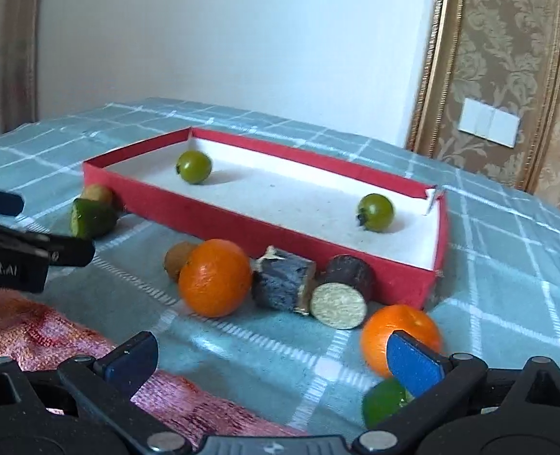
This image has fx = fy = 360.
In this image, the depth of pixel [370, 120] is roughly 930 mm.
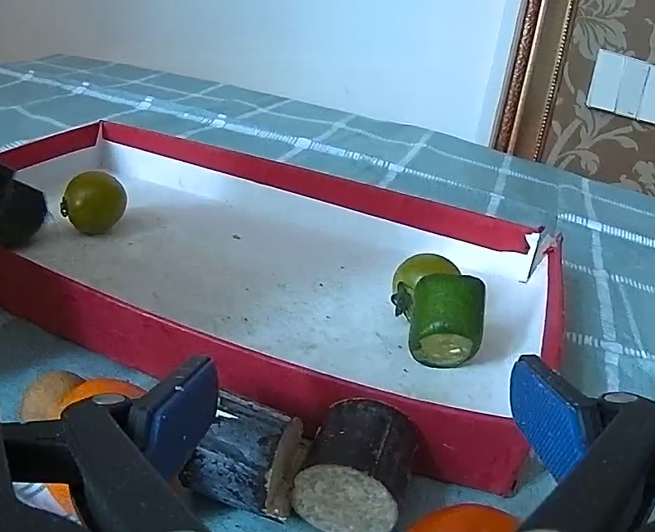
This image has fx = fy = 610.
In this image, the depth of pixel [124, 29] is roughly 918 mm.
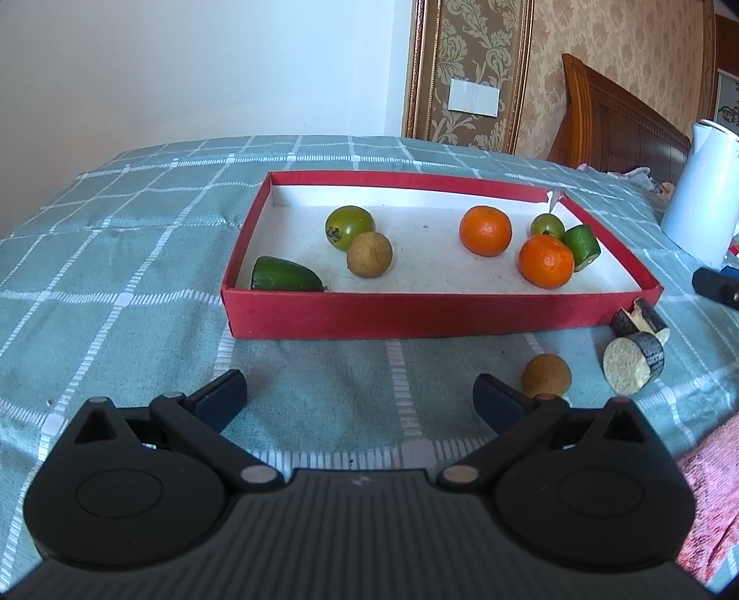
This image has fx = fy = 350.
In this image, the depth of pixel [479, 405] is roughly 128 mm.
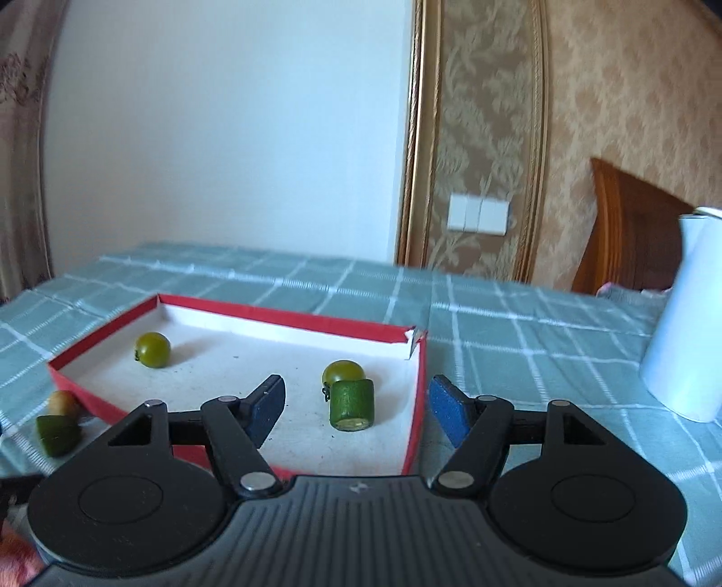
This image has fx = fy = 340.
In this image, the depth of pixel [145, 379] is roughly 260 mm.
